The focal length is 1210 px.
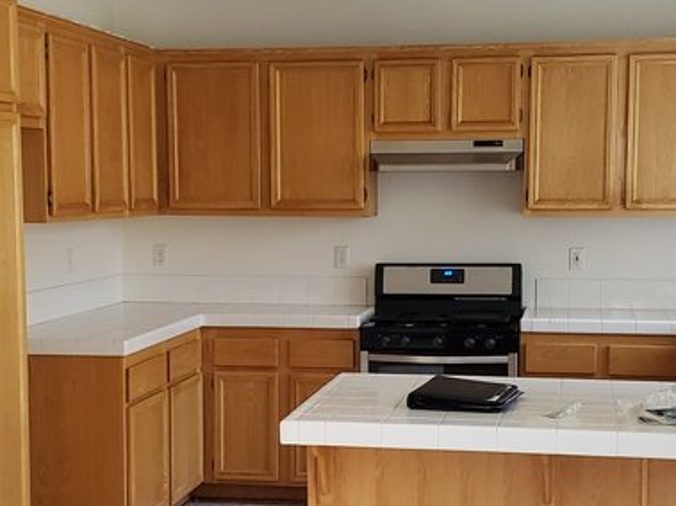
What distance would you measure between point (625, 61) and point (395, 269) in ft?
4.96

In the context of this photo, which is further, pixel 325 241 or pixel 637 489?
pixel 325 241

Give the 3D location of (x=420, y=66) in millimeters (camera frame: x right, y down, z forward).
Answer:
(392, -884, 5806)

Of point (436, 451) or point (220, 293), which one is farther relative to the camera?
point (220, 293)

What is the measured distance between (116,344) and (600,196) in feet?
7.80

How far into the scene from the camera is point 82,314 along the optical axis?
5.87 meters

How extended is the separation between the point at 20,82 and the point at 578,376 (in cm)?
279

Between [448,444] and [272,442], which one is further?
[272,442]

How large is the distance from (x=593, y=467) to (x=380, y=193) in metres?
3.22

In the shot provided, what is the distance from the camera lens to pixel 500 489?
128 inches

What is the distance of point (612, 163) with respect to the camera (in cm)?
568

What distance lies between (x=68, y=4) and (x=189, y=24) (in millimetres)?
736

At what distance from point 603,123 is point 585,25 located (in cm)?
62

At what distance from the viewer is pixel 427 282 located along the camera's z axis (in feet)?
20.0

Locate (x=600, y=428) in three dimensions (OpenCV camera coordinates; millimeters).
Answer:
(656, 439, 2997)

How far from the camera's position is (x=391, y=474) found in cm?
330

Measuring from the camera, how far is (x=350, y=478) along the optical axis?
3324mm

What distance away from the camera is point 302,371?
577 cm

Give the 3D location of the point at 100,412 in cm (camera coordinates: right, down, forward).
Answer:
(-96, 65, 488)

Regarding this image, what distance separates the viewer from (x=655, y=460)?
3.17 metres

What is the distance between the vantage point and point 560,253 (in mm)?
6108
